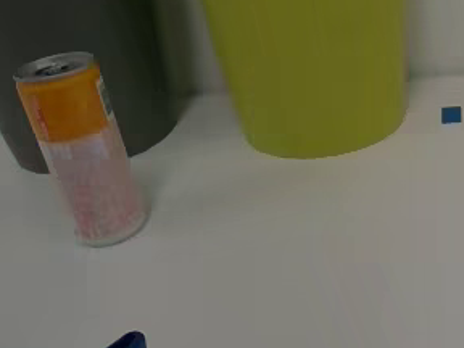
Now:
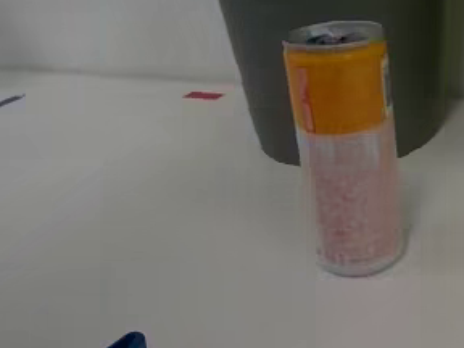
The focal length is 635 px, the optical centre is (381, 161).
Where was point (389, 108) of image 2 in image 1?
[110, 115]
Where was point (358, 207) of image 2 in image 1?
[99, 192]
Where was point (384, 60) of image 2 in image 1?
[99, 80]
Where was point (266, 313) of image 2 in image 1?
[38, 285]
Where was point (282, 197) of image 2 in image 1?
[43, 200]
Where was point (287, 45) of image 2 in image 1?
[18, 80]
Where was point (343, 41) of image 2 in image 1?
[64, 69]
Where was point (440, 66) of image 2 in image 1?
[167, 73]
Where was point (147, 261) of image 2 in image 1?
out of view
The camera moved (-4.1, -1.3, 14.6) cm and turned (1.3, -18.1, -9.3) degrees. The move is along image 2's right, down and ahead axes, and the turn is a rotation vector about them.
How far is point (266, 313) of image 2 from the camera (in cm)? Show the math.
In image 1: (38, 285)
Lens distortion: small
Without the rotation = (38, 285) rotated by (-1.3, 18.1, 9.3) degrees = (250, 250)
Parallax in y = 250 - 313 = -63 px
Pixels from centre = 250 - 161 = 89 px
Depth = (focal length * move down - pixels from centre * move ahead) / parallax = (635 * (-1.3) - 89 * 14.6) / (-63) = (-825.5 - 1299.4) / (-63) = -2124.9 / (-63) = 33.7 cm
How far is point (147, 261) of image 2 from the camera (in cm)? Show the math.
In image 1: out of view, so can't triangulate
Estimated depth ~ 38.8 cm
